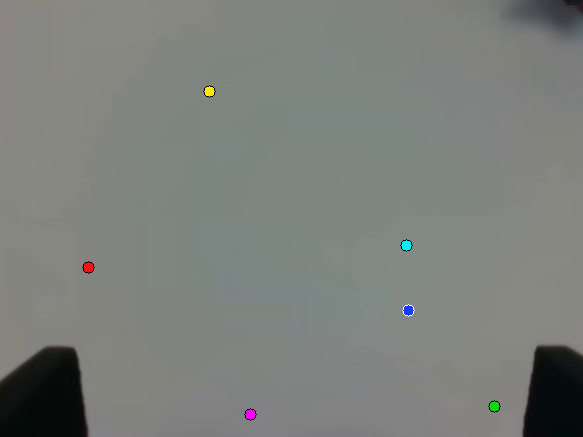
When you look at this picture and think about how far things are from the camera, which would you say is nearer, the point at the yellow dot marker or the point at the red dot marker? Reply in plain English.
The point at the red dot marker is nearer.

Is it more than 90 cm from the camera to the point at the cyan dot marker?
no

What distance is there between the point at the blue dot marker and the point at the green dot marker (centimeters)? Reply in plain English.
About 5.9 cm.

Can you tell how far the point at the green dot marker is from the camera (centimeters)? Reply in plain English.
It's 31.8 cm away.

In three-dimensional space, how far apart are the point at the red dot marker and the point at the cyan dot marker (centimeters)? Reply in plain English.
The distance is about 17.0 cm.

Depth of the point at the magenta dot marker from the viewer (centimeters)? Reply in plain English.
31.7 cm or so.

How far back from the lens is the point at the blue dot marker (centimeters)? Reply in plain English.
I'd say 34.3 cm.

